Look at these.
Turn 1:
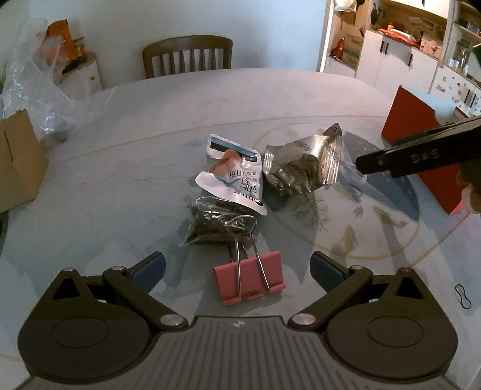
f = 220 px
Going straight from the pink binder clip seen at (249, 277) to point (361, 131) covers 32.6 cm.
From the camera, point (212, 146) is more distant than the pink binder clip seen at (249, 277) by 9.6 cm.
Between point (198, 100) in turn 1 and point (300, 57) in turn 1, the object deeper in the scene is point (300, 57) in turn 1.
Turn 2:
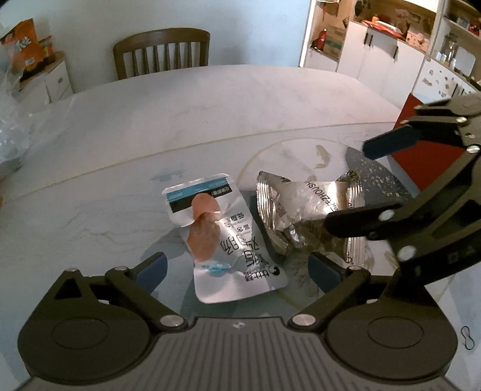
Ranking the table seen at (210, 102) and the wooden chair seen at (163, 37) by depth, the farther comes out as the wooden chair.
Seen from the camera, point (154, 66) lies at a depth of 83.7 cm.
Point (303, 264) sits 17.3 cm from the camera.
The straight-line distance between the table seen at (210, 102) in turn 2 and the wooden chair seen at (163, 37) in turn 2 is 74.1 cm.
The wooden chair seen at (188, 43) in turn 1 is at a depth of 85.4 cm.
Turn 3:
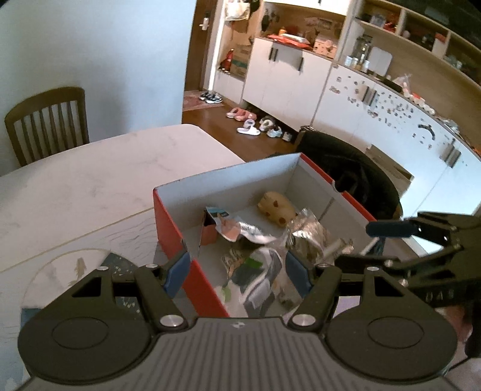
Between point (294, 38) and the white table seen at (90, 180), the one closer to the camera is the white table seen at (90, 180).
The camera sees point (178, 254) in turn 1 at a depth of 17.3 cm.
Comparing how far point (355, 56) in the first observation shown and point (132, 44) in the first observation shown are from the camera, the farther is point (355, 56) in the first observation shown.
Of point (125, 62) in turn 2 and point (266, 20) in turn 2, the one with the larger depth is point (266, 20) in turn 2.
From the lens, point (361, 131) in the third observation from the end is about 33.6 cm away.
